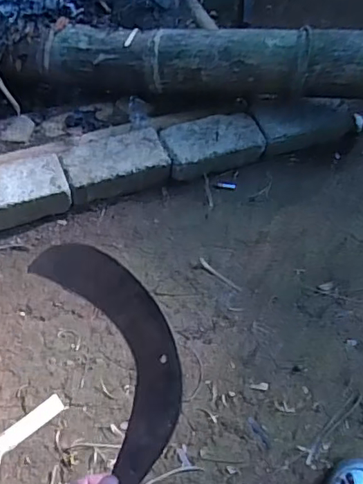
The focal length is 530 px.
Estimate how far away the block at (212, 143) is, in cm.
110.3
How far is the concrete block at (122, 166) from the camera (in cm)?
106.9
